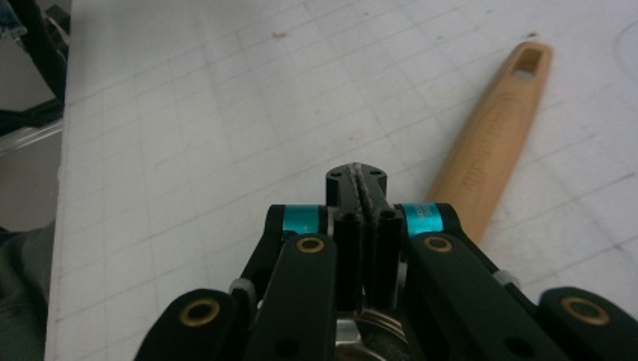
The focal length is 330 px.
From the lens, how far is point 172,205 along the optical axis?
15.7cm

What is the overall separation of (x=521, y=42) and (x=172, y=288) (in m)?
0.199

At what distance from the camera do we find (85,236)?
0.521 feet

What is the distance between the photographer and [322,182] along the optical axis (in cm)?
14.6

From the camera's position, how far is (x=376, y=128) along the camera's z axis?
15.3 cm

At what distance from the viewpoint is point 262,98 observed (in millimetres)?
178

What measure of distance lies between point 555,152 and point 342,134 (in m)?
0.089

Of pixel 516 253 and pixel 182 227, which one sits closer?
pixel 516 253

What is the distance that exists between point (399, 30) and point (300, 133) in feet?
0.272

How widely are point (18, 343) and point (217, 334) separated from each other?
252 millimetres

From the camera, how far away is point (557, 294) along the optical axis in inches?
2.14

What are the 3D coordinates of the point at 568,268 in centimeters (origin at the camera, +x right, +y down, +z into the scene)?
(8.5, 3.0, 11.1)

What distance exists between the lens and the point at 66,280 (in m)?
0.149

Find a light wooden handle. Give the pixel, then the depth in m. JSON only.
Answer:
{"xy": [489, 142], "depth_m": 0.122}

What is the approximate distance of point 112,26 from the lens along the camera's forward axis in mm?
246

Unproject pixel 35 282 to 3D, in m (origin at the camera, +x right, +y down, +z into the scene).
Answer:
(-0.208, 0.075, 0.238)

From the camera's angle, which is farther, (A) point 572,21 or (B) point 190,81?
(B) point 190,81

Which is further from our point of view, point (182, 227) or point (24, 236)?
point (24, 236)
